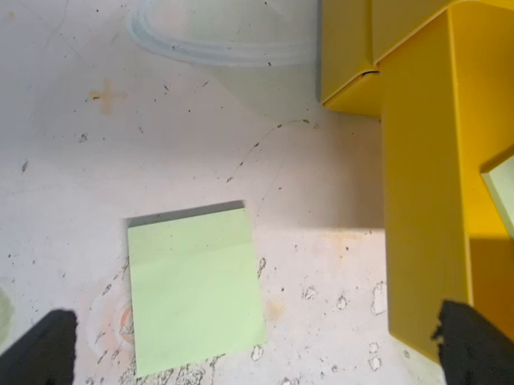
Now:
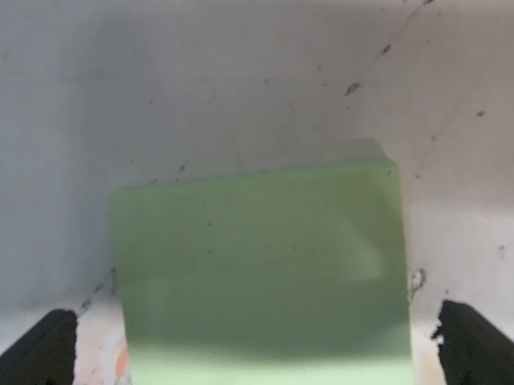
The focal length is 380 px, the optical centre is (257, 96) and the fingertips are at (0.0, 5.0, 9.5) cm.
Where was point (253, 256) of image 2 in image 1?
[190, 252]
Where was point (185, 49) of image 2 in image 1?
[161, 165]
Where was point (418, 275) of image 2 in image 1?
[262, 261]
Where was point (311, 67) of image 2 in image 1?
[212, 171]
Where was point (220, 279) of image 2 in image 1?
[175, 265]
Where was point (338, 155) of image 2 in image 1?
[225, 207]
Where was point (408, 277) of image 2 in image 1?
[257, 262]
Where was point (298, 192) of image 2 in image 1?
[209, 223]
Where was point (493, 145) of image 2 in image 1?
[286, 201]
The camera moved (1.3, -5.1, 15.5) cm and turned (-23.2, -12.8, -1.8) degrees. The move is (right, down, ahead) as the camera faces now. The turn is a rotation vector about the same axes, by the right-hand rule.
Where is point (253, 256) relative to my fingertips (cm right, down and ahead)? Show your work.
In image 1: (190, 252)
Lens distortion: small
Corrected for the turn = (190, 252) rotated by (23.2, 12.8, 1.8) degrees = (276, 88)
Shift in y = 88 − 256 = -168 px
Pixels from centre = 88 − 96 = -8 px
Depth = (focal length × move down − pixels from centre × move ahead) / shift = (380 × (-5.1) − (-8) × 15.5) / (-168) = (-1938 − (-124)) / (-168) = -1814 / (-168) = 10.8 cm
Right of the camera ≈ -0.1 cm
Down from the camera ≈ 4.2 cm
From the fingertips = (right, down, depth) − fingertips = (-0.1, 4.2, 10.8) − (0.0, 5.0, 9.5) = (-0.1, -0.8, 1.3) cm
Between the fingers? no
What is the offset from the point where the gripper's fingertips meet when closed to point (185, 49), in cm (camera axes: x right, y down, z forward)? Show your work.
In image 1: (161, 165)
Lens distortion: small
Corrected for the turn = (161, 165) rotated by (23.2, 12.8, 1.8) degrees = (249, 7)
Shift in x = 249 − 185 = 64 px
Pixels from centre = 249 − 257 = -8 px
Depth = (focal length × move right − pixels from centre × move ahead) / shift = (380 × 1.3 − (-8) × 15.5) / 64 = (494 − (-124)) / 64 = 618 / 64 = 9.7 cm
Right of the camera = (x − centre x) × depth / focal length = (185 − 257) × 9.7 / 380 = -1.8 cm
Down from the camera = (y − centre y) × depth / focal length = (49 − 96) × 9.7 / 380 = -1.2 cm
From the fingertips = (right, down, depth) − fingertips = (-1.8, -1.2, 9.7) − (0.0, 5.0, 9.5) = (-1.8, -6.2, 0.2) cm
Between the fingers? no
